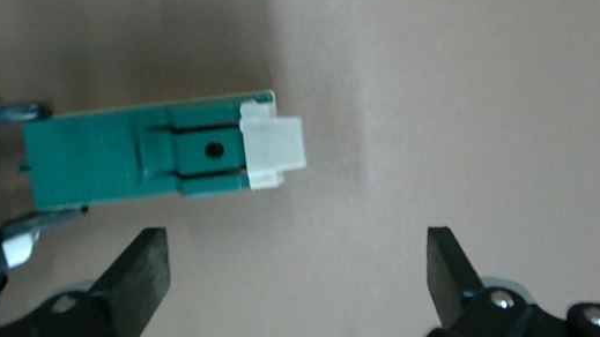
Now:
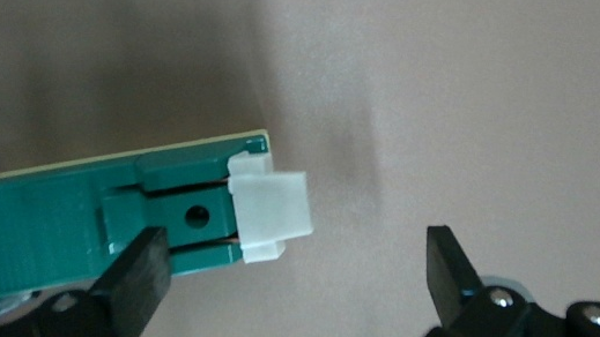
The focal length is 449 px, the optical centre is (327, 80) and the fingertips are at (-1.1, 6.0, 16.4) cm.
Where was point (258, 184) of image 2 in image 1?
[263, 124]
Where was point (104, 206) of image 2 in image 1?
[141, 141]
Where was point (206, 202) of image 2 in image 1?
[222, 139]
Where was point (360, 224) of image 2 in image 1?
[349, 174]
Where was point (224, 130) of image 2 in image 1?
[238, 89]
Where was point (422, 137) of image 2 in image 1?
[406, 105]
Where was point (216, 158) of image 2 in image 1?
[231, 105]
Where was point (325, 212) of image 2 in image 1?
[320, 163]
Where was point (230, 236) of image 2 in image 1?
[240, 167]
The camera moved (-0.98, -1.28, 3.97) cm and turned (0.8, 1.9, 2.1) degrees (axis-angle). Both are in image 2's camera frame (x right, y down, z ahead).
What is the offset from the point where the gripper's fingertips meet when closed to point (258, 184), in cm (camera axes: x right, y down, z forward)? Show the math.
In image 1: (263, 124)
Lens distortion: small
Corrected for the turn = (263, 124) rotated by (-0.8, -1.9, -2.1) degrees = (249, 133)
Shift in y = 133 − 184 = -51 px
Pixels from centre = 133 − 80 = 53 px
Depth = (focal length × move down − pixels from centre × move ahead) ÷ shift = (449 × (-1.28) − 53 × 3.97) ÷ (-51) = (-574.72 − 210.41) ÷ (-51) = -785.13 ÷ (-51) = 15.4 cm
Right of the camera = (x − centre x) × depth ÷ focal length = (258 − 327) × 15.4 ÷ 449 = -2.4 cm
Down from the camera = (y − centre y) × depth ÷ focal length = (184 − 80) × 15.4 ÷ 449 = 3.6 cm
Offset = (right, down, depth) − fingertips = (-2.4, 3.6, 15.4) − (-1.1, 6.0, 16.4) = (-1.3, -2.4, -1.0) cm
If I closed now, would that point be between the fingertips? no
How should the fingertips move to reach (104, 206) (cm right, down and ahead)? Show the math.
In image 1: (141, 141)
Lens distortion: small
Corrected for the turn = (141, 141) rotated by (-0.8, -1.9, -2.1) degrees = (125, 155)
Shift in y = 155 − 206 = -51 px
Pixels from centre = 155 − 80 = 75 px
Depth = (focal length × move down − pixels from centre × move ahead) ÷ shift = (449 × (-1.28) − 75 × 3.97) ÷ (-51) = (-574.72 − 297.75) ÷ (-51) = -872.47 ÷ (-51) = 17.1 cm
Right of the camera = (x − centre x) × depth ÷ focal length = (104 − 327) × 17.1 ÷ 449 = -8.5 cm
Down from the camera = (y − centre y) × depth ÷ focal length = (206 − 80) × 17.1 ÷ 449 = 4.8 cm
Offset = (right, down, depth) − fingertips = (-8.5, 4.8, 17.1) − (-1.1, 6.0, 16.4) = (-7.4, -1.2, 0.7) cm
If I closed now, would that point be between the fingertips? no
